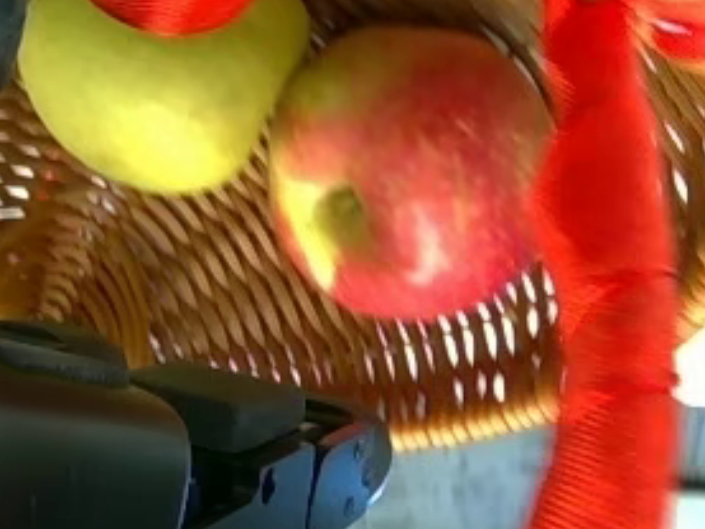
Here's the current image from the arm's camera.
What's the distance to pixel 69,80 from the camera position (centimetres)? 19.9cm or so.
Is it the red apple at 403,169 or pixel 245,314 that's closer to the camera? Pretty sure it's the red apple at 403,169.
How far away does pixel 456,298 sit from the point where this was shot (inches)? That's 8.4in.
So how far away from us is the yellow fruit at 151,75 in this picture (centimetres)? Roughly 19.5cm from the viewpoint.
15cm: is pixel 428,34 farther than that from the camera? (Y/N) Y
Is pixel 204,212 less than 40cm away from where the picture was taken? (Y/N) Y
